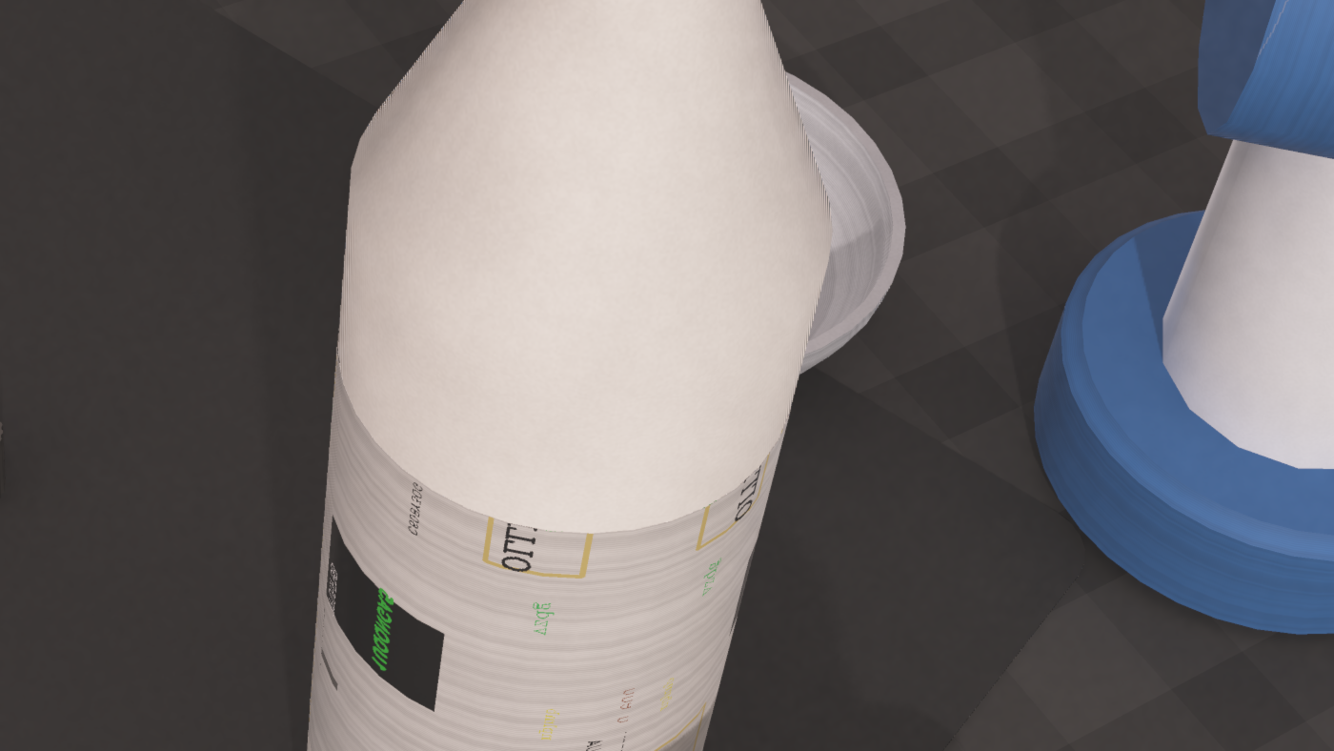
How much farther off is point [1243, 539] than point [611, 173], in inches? Around 8.5 in deeper.
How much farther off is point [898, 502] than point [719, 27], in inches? Around 10.0 in deeper.
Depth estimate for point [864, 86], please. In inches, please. Estimated at 29.7 in.
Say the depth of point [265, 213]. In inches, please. It's about 27.3 in away.
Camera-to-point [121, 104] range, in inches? About 28.0 in from the camera.
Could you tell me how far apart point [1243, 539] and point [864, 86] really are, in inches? 7.3 in or so.
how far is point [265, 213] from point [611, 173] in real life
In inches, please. approx 11.7 in
